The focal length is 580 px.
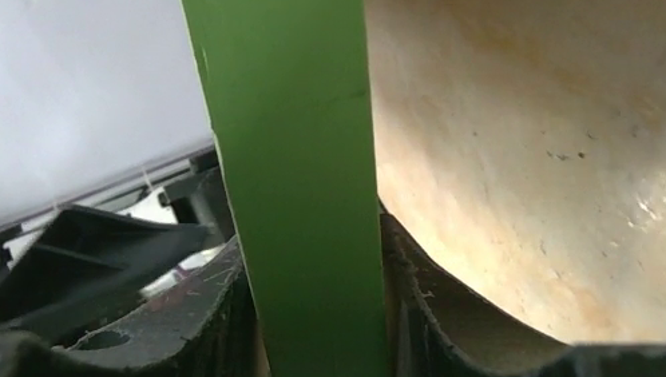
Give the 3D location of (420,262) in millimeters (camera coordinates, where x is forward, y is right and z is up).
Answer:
(107, 16, -13)

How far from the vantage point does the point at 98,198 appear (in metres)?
0.909

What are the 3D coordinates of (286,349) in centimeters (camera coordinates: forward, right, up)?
(10.1, -0.8, -2.7)

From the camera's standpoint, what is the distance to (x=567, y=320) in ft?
0.767

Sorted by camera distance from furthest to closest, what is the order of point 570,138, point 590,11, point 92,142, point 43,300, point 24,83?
point 92,142 > point 24,83 > point 43,300 > point 570,138 > point 590,11

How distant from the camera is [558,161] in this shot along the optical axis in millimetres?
186

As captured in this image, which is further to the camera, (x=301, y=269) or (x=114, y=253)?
(x=114, y=253)

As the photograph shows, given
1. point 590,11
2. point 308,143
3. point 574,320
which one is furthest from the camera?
point 574,320

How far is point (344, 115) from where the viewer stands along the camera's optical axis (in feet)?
0.260

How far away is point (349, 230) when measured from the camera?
0.294 ft

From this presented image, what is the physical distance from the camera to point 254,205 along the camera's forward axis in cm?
8.6

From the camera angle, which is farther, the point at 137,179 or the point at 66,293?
the point at 137,179

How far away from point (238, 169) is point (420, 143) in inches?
9.60

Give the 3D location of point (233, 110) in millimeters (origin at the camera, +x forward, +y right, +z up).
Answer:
(78, -13, 11)

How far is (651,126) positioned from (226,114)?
0.361ft

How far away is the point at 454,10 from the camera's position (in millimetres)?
210

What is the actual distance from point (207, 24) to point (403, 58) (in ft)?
0.735

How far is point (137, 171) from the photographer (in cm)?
90.7

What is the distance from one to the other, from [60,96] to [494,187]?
0.675 metres

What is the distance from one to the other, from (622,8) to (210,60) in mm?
103

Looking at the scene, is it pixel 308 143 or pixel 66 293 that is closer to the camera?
pixel 308 143

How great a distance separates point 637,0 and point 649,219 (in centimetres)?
6.2

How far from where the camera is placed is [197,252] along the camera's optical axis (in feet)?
0.787
